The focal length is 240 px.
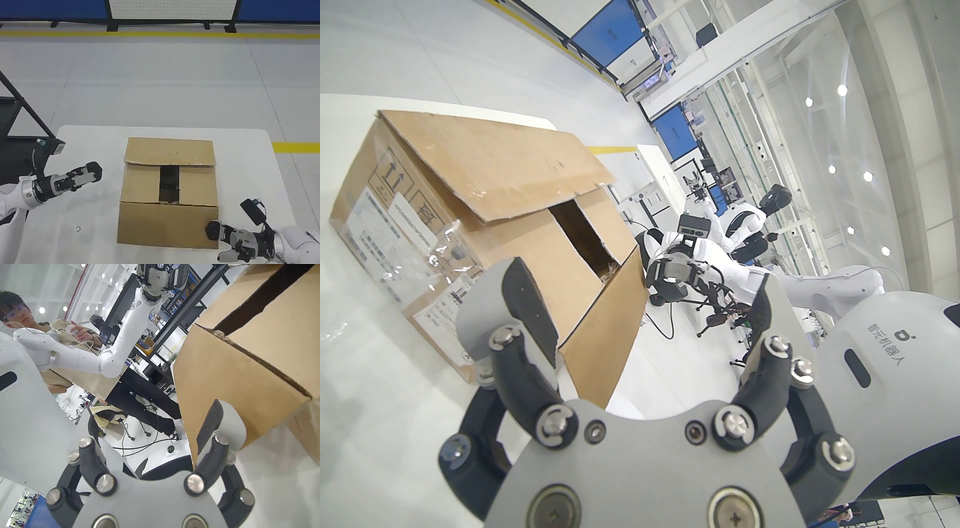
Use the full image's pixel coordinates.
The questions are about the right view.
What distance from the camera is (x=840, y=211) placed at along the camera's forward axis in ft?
21.71

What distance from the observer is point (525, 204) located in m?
0.24

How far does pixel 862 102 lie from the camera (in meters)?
5.64

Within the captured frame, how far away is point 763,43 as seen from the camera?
505.1 cm

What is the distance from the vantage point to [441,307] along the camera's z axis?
22.7 centimetres

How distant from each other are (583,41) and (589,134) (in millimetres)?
1868

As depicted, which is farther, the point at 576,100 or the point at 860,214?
the point at 860,214

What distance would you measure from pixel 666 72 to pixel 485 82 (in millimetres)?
5749

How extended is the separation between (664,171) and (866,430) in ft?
6.57

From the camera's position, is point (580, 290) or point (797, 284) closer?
point (580, 290)

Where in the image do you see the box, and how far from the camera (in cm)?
[469, 200], 18.5 cm

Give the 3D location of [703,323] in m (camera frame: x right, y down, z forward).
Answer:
(0.851, 0.884, 3.537)

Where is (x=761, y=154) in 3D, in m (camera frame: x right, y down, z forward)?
(3.305, -3.173, 6.790)

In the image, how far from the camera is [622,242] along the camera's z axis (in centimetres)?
43.0

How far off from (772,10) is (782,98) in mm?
2139

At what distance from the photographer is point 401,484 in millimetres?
193

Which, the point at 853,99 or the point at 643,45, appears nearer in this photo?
the point at 643,45

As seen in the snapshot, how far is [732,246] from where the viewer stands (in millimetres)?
1778
